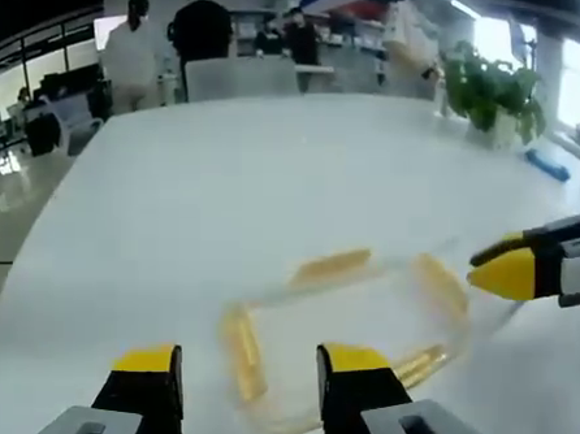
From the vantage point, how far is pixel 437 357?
0.519ft

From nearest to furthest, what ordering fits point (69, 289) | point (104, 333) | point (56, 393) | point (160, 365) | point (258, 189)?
1. point (160, 365)
2. point (56, 393)
3. point (104, 333)
4. point (69, 289)
5. point (258, 189)

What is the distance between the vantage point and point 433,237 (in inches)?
10.82

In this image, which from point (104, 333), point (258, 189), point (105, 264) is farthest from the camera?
point (258, 189)

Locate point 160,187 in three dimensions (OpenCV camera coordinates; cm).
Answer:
(-17.4, -4.0, 34.3)

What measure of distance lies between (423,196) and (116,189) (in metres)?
0.434

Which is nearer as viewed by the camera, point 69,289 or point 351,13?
point 69,289

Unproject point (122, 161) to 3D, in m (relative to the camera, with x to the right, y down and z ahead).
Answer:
(-0.300, -0.103, 0.428)

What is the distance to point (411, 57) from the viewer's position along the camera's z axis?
1176 mm

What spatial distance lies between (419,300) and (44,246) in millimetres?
394

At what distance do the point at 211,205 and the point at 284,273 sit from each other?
13.4 cm

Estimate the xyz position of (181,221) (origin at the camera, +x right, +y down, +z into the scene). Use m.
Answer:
(-0.116, 0.005, 0.280)

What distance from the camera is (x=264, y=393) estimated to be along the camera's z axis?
0.460 ft

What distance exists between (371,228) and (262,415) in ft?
0.691

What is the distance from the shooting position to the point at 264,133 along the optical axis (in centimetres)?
54.3

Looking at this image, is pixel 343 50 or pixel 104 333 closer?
pixel 104 333

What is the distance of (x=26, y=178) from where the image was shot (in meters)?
1.904

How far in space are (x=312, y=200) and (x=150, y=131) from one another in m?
0.483

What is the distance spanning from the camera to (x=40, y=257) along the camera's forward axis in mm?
210

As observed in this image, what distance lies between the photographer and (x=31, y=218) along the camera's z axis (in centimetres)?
142.1

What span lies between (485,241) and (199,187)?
370 mm

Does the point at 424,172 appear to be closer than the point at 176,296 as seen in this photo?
No

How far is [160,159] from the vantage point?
0.429m
